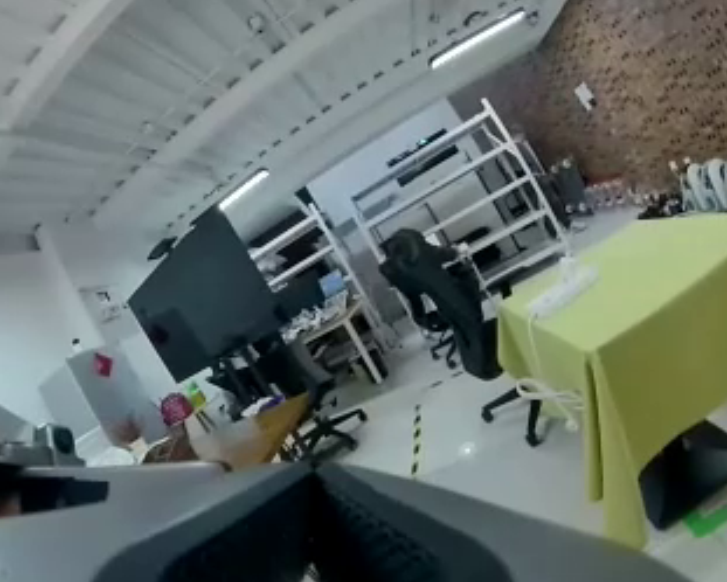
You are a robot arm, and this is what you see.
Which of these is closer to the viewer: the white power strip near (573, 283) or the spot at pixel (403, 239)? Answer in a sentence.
Between the white power strip near (573, 283) and the spot at pixel (403, 239), the lens is nearest to the white power strip near (573, 283).

